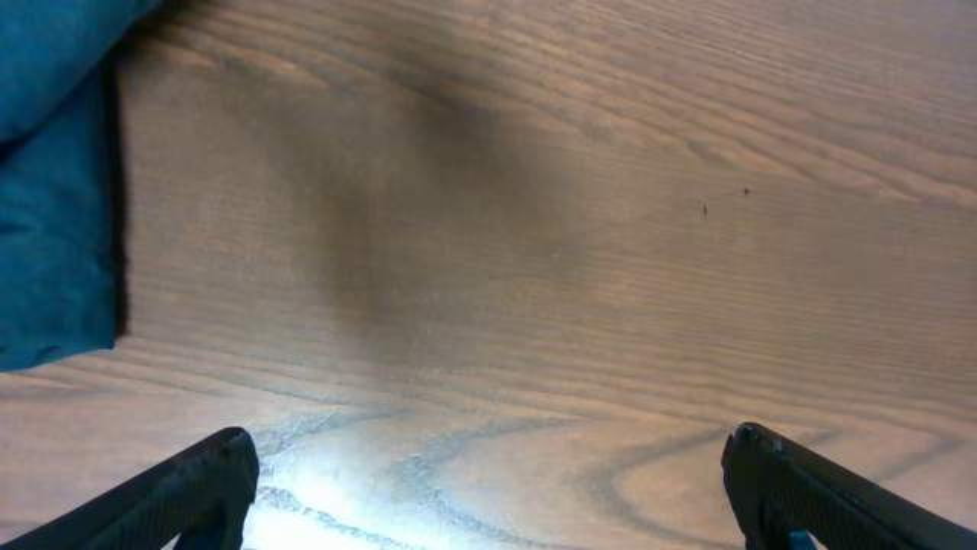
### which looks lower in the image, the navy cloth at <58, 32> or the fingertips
The fingertips.

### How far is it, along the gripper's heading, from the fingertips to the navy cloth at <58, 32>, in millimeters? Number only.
147

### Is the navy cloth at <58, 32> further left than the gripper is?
Yes.

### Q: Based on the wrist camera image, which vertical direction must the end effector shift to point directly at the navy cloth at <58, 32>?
up

